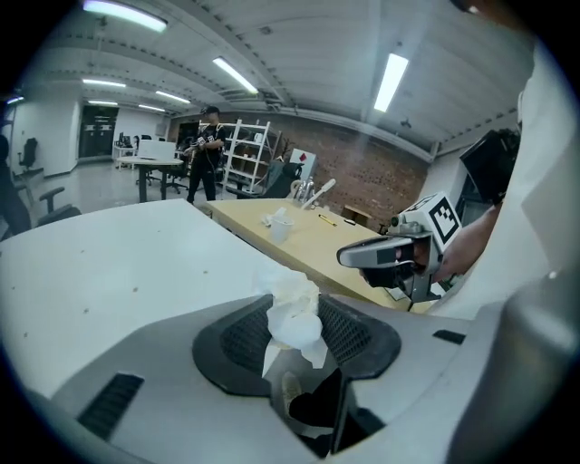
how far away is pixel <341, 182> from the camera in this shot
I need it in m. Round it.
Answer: Roughly 3.11 m
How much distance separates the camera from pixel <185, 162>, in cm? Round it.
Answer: Roughly 222 cm
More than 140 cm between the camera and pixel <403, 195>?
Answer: Yes
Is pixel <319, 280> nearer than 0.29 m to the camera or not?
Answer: No
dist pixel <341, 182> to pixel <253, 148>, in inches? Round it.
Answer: Roughly 100 in
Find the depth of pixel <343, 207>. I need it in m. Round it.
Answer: Roughly 3.20 m
